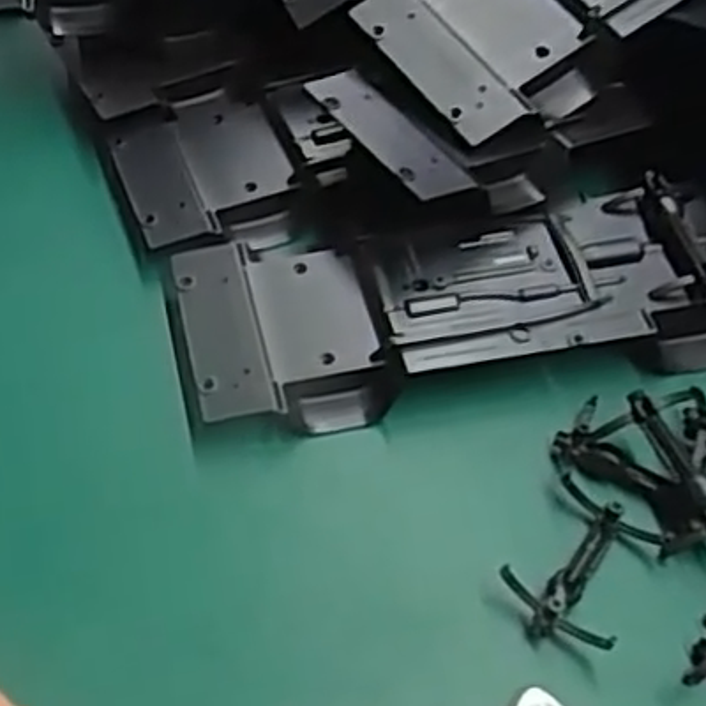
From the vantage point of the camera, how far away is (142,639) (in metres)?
0.314

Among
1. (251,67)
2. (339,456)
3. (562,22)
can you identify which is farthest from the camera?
(251,67)

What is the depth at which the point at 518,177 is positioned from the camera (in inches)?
15.36

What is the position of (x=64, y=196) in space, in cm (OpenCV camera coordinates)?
(-13.1, -7.1, 47.1)

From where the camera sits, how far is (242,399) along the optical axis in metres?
0.344

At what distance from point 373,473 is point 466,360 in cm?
4.8

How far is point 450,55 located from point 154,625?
8.76 inches

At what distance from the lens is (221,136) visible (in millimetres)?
416

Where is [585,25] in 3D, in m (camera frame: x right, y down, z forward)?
(0.082, -0.117, 0.390)

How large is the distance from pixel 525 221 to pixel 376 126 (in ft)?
0.207

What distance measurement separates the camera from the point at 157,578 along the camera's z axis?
0.326 meters

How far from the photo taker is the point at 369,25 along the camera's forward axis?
390 millimetres

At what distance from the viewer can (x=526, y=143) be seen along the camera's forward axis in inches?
15.11

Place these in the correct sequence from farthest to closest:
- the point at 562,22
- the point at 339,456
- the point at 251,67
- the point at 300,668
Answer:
the point at 251,67 > the point at 562,22 > the point at 339,456 > the point at 300,668

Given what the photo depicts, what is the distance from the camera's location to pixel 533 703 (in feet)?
0.990

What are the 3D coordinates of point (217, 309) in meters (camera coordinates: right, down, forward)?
(-0.047, -0.015, 0.366)

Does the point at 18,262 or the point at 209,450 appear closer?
the point at 209,450

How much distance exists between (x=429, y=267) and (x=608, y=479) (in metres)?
0.091

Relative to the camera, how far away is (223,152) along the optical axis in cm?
41.0

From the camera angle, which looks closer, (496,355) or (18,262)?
(496,355)

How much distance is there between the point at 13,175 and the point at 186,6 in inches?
4.61

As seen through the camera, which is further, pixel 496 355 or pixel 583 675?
pixel 496 355
